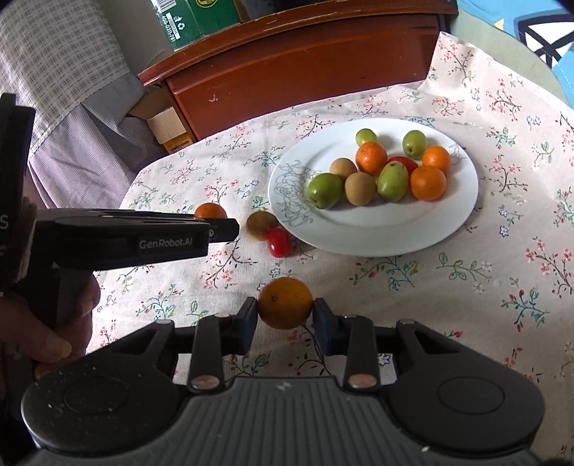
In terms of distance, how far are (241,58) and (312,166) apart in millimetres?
210

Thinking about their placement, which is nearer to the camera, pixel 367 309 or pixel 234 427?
pixel 234 427

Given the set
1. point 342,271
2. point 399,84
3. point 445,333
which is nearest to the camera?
point 445,333

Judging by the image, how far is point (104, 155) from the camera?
0.479 meters

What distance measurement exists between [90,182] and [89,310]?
55.0 cm

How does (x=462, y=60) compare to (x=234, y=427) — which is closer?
(x=234, y=427)

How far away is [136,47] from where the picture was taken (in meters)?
0.576

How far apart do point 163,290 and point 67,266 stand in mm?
162

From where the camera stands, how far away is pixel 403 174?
0.665 feet

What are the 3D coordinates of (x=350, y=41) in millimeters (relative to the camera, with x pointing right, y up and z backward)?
(95, 285, -293)

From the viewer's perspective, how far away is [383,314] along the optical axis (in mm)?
166

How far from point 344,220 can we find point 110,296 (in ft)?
0.887

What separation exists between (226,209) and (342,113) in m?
0.216

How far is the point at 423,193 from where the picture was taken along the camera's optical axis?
19.7 centimetres

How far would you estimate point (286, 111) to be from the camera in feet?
1.258

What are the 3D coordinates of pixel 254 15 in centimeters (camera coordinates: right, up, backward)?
(-4.6, 35.9, -31.0)

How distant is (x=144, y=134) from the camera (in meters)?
0.530

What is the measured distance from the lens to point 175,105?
0.382m

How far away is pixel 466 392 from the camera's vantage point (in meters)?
0.044

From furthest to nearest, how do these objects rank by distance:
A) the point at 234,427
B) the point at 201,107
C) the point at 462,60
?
the point at 201,107, the point at 462,60, the point at 234,427

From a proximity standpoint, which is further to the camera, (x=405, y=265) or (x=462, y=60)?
(x=462, y=60)

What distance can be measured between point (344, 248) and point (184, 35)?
365 mm

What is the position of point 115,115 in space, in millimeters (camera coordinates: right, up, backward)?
(-376, 281, -463)
